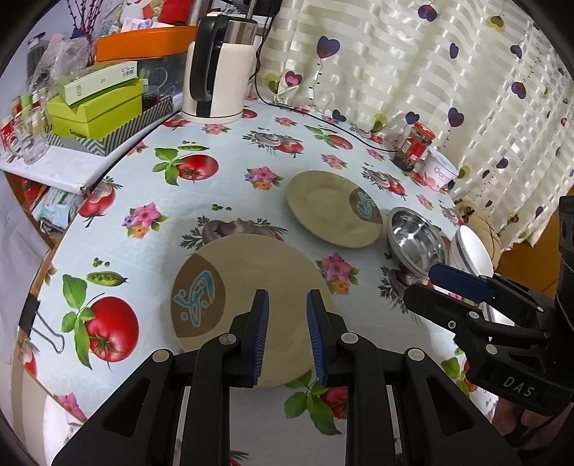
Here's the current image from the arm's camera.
nearer item, point (x=172, y=322) vs point (x=397, y=261) = Point (x=172, y=322).
point (x=420, y=360) z-depth = 6.0 cm.
depth at point (x=167, y=238) = 22.5 cm.
point (x=127, y=336) z-depth = 15.3 cm.
